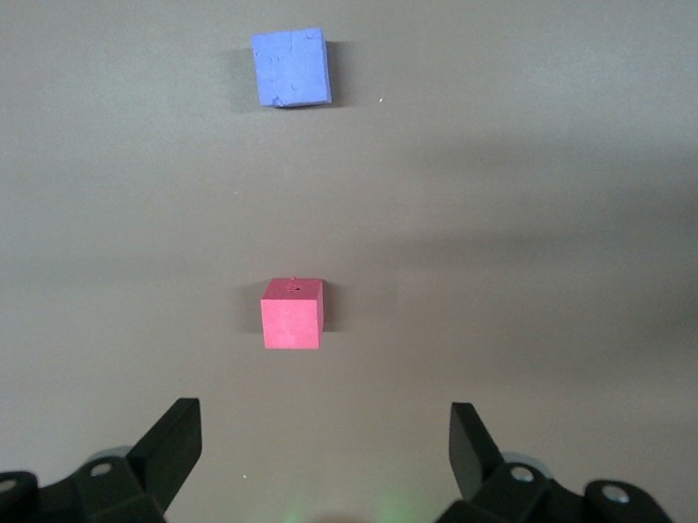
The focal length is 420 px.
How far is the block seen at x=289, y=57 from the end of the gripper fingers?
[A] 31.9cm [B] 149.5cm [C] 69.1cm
A
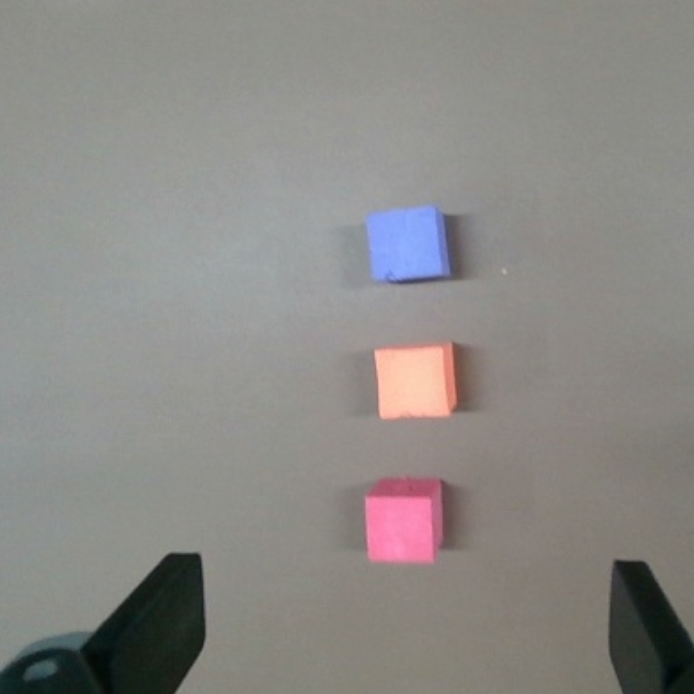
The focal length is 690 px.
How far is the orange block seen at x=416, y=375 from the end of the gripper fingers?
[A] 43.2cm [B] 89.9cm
A
